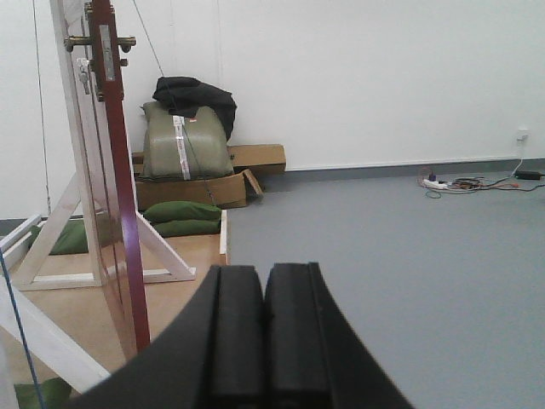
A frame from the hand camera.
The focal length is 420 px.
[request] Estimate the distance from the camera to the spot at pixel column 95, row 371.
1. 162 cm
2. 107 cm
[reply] 2
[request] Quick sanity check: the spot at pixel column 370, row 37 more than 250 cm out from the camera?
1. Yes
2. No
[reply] 1
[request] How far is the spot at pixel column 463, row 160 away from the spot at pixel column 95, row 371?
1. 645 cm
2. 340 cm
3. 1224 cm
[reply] 2
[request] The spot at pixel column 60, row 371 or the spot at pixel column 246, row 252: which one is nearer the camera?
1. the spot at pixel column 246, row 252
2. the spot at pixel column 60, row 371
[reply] 2
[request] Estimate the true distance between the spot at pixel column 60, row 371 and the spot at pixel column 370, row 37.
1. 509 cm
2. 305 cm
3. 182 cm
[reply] 2
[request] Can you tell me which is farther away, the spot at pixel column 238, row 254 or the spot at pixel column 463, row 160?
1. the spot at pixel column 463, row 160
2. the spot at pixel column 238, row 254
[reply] 1
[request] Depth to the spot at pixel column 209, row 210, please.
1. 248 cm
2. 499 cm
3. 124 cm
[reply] 1
